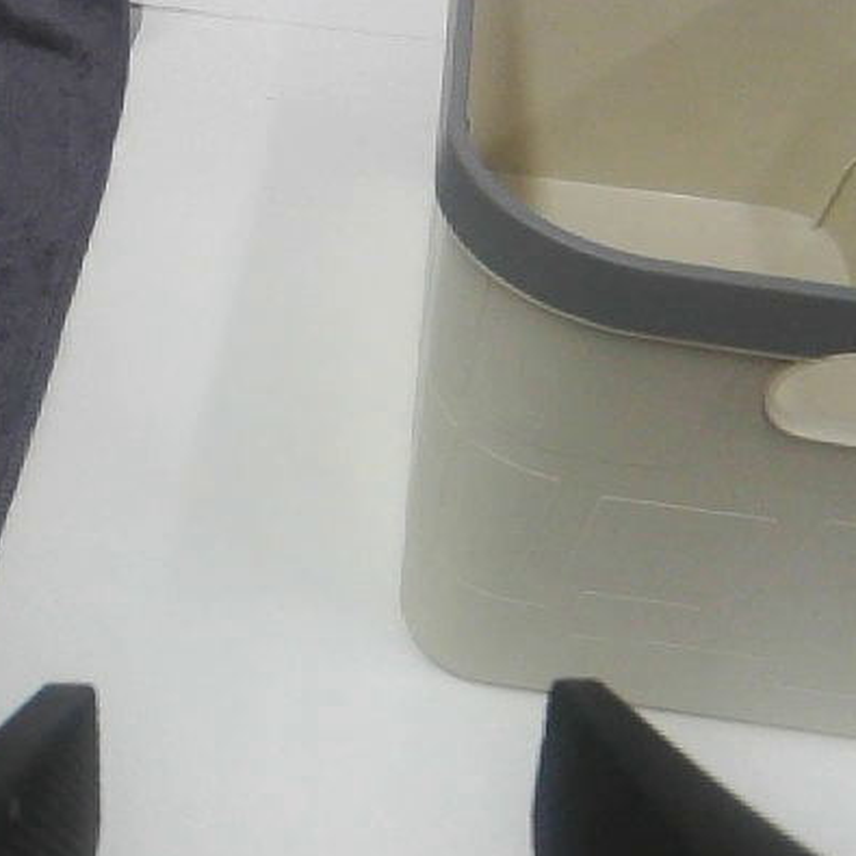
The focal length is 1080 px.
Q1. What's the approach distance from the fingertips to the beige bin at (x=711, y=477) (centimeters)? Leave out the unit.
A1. 16.1

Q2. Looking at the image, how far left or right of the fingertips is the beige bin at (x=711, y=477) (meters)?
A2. 0.106 to the right

